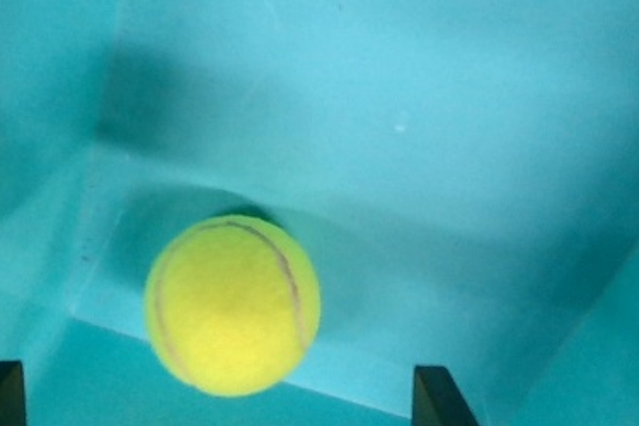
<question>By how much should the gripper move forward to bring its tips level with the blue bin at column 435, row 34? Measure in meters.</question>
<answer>0.070 m</answer>
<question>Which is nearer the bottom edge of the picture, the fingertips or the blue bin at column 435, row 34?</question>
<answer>the fingertips</answer>
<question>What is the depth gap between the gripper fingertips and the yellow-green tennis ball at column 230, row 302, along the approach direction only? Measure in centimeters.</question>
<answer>6.4 cm</answer>
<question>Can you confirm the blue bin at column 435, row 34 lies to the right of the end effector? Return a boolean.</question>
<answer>true</answer>
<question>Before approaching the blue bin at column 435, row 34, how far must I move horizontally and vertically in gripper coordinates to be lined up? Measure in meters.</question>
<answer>right: 0.068 m / up: 0.088 m</answer>
